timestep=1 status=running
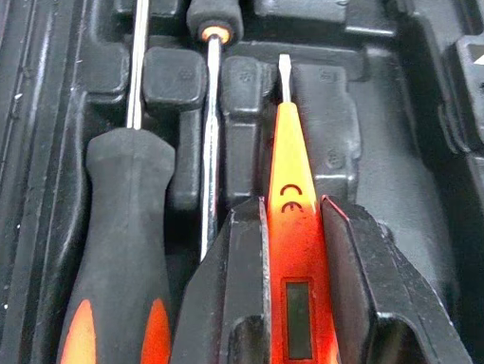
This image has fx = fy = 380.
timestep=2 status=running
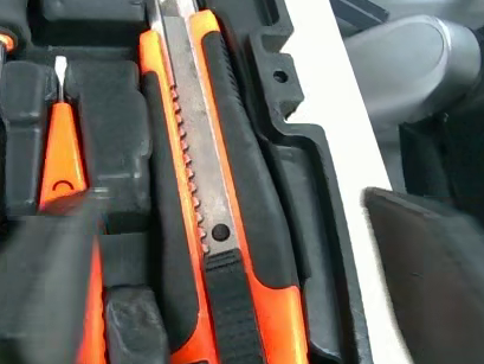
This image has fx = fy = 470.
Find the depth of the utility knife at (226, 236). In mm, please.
130 millimeters
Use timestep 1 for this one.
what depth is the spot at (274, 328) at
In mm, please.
84 millimeters
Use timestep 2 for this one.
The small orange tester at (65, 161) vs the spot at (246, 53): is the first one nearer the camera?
yes
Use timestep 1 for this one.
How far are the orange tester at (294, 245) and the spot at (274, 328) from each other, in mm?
20 millimeters
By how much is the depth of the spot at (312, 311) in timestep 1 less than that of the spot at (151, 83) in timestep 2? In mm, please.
65 millimeters
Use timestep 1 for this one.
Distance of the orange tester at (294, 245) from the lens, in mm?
90 millimeters
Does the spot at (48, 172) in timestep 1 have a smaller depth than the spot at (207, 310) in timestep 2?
yes
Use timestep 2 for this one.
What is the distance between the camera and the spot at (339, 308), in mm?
129 millimeters
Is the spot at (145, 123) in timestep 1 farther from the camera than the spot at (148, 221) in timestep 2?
no
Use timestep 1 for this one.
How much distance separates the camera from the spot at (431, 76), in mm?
130 millimeters
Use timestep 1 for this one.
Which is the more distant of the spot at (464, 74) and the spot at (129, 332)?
the spot at (464, 74)
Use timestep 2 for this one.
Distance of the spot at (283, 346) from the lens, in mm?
118 millimeters
